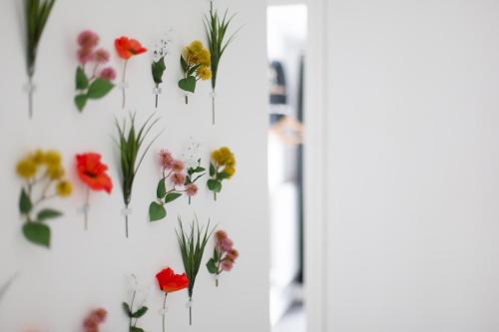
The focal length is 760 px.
Q: Estimate how far the red flower @ (93, 171) lies from the thin stem @ (124, 80) in the physical scene.
1. 59 centimeters 2. 36 centimeters 3. 97 centimeters 4. 22 centimeters
A: 4. 22 centimeters
Q: What depth does the camera see the thin stem @ (124, 80) at?
1. 214 centimeters 2. 152 centimeters
A: 2. 152 centimeters
Q: Along the viewing direction, how far away is the surface at (111, 110)?
1. 82 centimeters 2. 148 centimeters
A: 2. 148 centimeters
Q: What depth does the camera see the flower arrangement @ (132, 155) at?
1. 403 centimeters 2. 152 centimeters 3. 656 centimeters 4. 248 centimeters
A: 2. 152 centimeters
Q: How far would I have to move to get from the flower arrangement @ (132, 155) to the surface at (165, 59) in a straight line?
1. 25 centimeters 2. 81 centimeters 3. 14 centimeters 4. 45 centimeters
A: 1. 25 centimeters
Q: What distance is the red flower @ (93, 171) from the camera at?
1. 140 centimeters 2. 65 centimeters 3. 648 centimeters 4. 301 centimeters
A: 1. 140 centimeters
Q: Tell me the distance between the surface at (203, 190) and the surface at (111, 110).
1. 22 centimeters 2. 39 centimeters
A: 2. 39 centimeters
